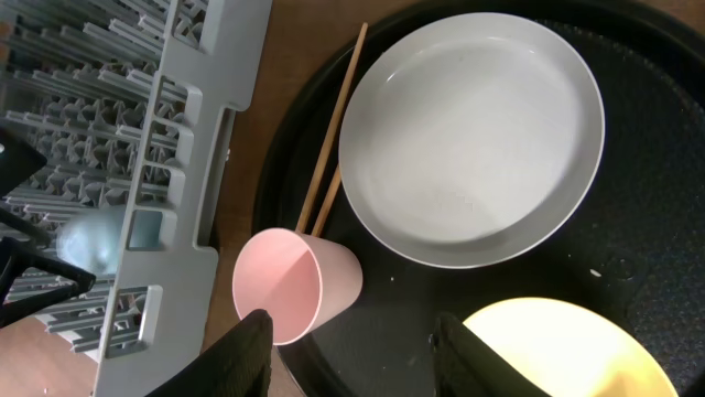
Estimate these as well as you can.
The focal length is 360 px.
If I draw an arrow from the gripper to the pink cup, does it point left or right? left
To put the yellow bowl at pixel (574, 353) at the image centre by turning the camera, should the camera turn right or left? right
